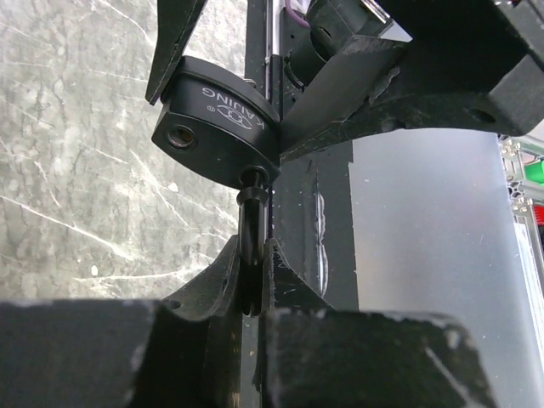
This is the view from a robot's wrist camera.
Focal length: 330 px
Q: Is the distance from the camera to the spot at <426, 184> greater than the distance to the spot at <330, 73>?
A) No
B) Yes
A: B
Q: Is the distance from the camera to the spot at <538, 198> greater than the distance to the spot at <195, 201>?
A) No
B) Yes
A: B
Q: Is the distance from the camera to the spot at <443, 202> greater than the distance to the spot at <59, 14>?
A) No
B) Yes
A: B
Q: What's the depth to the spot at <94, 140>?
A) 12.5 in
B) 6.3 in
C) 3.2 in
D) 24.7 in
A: A
